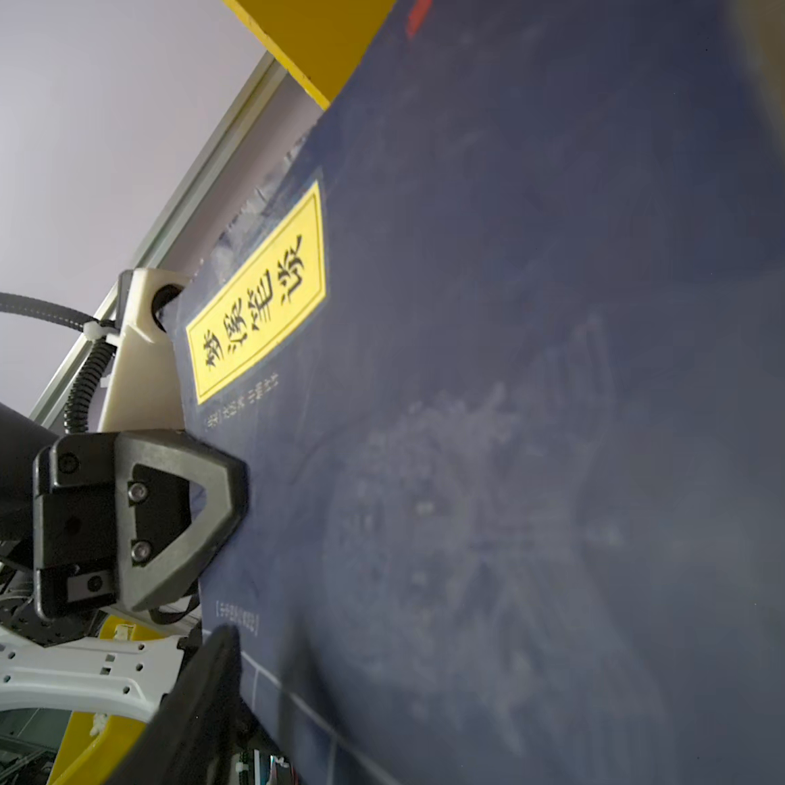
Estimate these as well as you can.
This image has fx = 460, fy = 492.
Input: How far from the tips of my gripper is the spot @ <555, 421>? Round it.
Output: 7 cm
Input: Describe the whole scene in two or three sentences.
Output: A dark blue book with a yellow title label in black Chinese characters fills much of the view, seen up close and at a tilt. A black and grey gripper is at its left edge, next to a cream-coloured part and black corrugated tubing. Behind them are a pale wall or ceiling, a metal rail and some yellow and white objects.
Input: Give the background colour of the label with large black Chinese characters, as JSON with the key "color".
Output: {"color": "yellow"}
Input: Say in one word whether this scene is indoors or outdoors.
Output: Indoors
